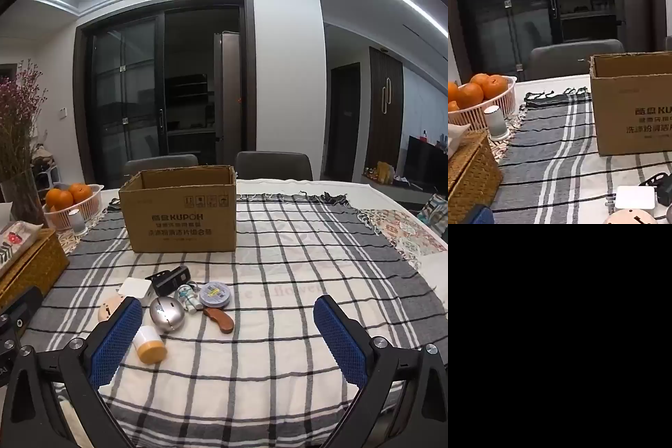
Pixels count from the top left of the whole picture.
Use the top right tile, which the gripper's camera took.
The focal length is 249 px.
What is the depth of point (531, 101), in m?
0.71
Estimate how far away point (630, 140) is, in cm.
42.7
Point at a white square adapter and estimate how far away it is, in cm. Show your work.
Position in the image: (636, 197)
Opposite edges: (615, 196), (656, 199)
Size in the image = sqrt((656 - 615)^2 + (199 - 196)^2) = 41 px
True size: about 5.7 cm
Depth = focal length * true size / size in the image = 249 * 5.7 / 41 = 34.6 cm
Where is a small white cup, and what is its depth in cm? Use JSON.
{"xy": [495, 121], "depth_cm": 52.0}
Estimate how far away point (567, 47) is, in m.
0.88
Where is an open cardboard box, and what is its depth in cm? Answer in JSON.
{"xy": [659, 107], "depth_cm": 38.9}
